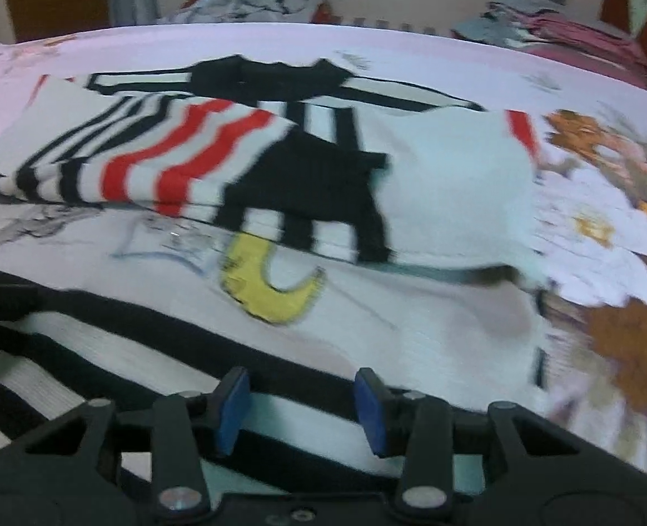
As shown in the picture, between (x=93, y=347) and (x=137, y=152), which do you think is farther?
(x=137, y=152)

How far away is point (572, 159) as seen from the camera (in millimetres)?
289

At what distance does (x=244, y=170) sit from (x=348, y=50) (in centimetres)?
28.0

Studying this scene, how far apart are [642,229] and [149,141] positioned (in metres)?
0.36

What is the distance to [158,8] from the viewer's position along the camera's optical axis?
1588 millimetres

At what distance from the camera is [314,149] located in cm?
25.5

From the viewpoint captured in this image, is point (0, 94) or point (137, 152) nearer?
point (137, 152)

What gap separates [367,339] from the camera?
0.17m

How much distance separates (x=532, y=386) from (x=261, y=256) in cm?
14.0

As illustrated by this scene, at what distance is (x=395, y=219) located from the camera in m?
0.21

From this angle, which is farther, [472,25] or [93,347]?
[472,25]

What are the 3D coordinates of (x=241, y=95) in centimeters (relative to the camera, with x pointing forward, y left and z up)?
(32.7, 6.9, 14.5)

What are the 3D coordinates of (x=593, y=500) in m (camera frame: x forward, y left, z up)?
(0.047, -0.044, -0.037)

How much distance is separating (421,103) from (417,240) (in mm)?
181

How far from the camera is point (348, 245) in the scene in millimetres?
200

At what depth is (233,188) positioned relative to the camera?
0.743 ft

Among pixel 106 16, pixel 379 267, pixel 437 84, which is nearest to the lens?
pixel 379 267

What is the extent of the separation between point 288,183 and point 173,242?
7.4cm

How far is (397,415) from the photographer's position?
0.09m

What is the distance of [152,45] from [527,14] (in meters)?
0.94

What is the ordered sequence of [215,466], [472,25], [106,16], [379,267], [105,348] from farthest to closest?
[106,16], [472,25], [379,267], [105,348], [215,466]

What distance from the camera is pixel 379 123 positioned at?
0.941 ft

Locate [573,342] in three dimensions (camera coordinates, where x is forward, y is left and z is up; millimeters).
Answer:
(170, -122, -37)
